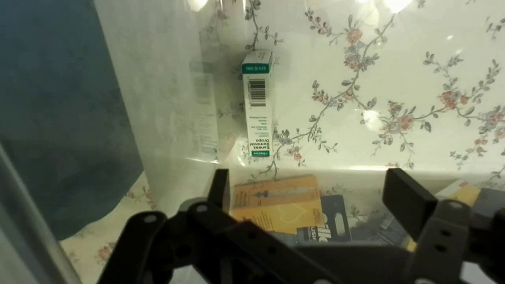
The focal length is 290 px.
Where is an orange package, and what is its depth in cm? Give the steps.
Location: (278, 202)
Endpoints: (271, 180), (278, 231)
Span in the image = √((278 - 271)² + (231 - 180)²) = 51 px
Actual span ≈ 6.8 cm
Distance from the camera = focal length · actual span / span in the image = 290 · 6.8 / 51 = 38.7 cm
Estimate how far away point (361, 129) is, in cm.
34.6
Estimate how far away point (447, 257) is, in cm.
8.2
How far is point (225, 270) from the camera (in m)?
0.10
